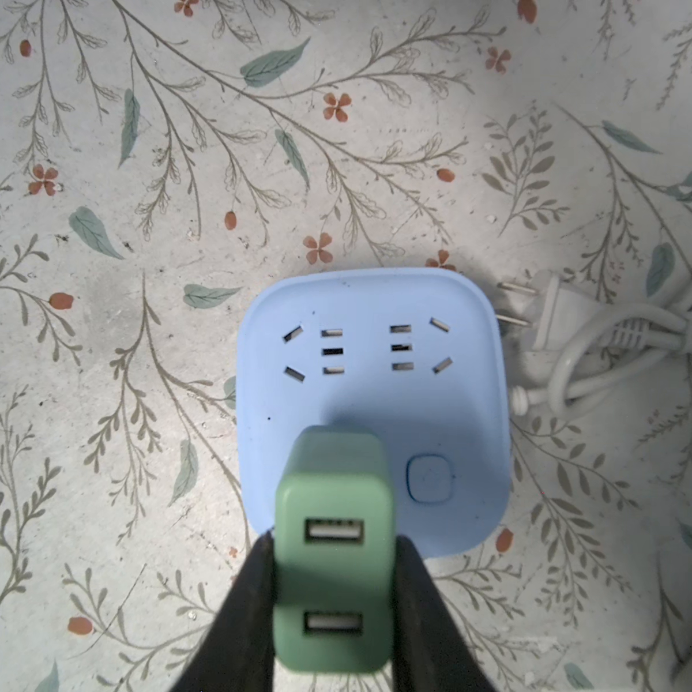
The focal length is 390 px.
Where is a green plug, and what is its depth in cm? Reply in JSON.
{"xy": [333, 497], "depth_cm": 8.0}
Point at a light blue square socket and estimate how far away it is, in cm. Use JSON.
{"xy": [378, 371], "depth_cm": 14.0}
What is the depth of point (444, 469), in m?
0.138
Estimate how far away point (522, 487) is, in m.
0.165
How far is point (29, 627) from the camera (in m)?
0.168
